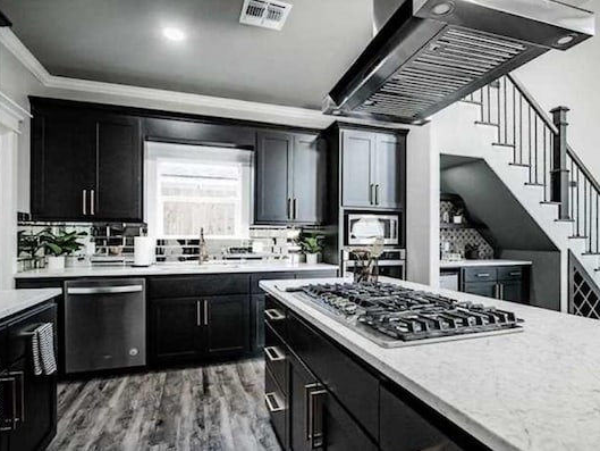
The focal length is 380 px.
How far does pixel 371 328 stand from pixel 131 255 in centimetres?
344

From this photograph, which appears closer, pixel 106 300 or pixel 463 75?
pixel 463 75

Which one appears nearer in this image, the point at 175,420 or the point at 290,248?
the point at 175,420

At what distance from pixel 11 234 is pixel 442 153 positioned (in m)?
4.08

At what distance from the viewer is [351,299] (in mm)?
1663

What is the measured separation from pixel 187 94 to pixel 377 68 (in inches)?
125

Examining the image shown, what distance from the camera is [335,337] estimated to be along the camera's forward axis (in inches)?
49.5

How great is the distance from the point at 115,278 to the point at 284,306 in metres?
2.08

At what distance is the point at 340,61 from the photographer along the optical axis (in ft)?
11.1

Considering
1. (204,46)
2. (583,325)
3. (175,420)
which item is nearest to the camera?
(583,325)

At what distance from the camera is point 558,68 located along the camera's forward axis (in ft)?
18.0

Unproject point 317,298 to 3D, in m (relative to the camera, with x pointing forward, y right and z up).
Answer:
(1.83, 0.08, -0.35)

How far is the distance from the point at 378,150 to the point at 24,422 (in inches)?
147

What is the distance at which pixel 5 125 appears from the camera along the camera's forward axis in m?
3.06

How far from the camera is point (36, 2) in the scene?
2525 mm

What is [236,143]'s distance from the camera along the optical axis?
409 centimetres

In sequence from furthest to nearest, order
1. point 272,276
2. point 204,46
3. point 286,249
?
point 286,249 > point 272,276 > point 204,46

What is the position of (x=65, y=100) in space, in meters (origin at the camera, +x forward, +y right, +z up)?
(3.55, -2.15, 1.15)

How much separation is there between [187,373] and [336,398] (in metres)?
2.58

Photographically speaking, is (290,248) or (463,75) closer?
(463,75)

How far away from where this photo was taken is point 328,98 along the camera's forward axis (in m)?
1.83

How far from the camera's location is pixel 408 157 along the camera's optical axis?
4.32 metres

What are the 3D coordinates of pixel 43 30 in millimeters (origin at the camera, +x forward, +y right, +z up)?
(2857, -1891, 1442)
